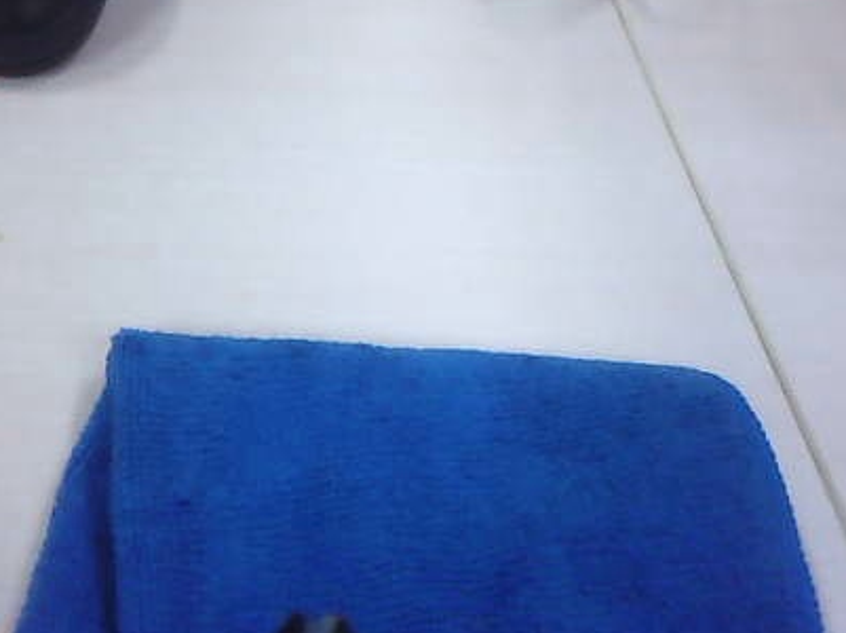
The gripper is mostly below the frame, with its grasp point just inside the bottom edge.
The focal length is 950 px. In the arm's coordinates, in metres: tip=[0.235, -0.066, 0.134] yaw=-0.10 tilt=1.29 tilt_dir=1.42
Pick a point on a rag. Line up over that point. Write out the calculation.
Rag: at (433, 536)
Where the gripper would land: below the image
Gap right in the image ~ 0.032 m
Gap up in the image ~ 0.062 m
Image right, in the arm's axes = (cos(yaw), sin(yaw)) = (cos(-0.10), sin(-0.10)) = (0.995, -0.100)
Image up, in the arm's axes = (-sin(yaw), cos(yaw)) = (0.100, 0.995)
Move = gap right * image right + gap up * image up = 0.032 * (0.995, -0.100) + 0.062 * (0.100, 0.995) = (0.038, 0.058) m
Goal = tip + move = (0.235, -0.066) + (0.038, 0.058) = (0.273, -0.008) m
Length of the move = sqrt(0.038**2 + 0.058**2) = 0.069 m
Lined up before the move (within 0.02 m)? 0.069 >= 0.02, so no
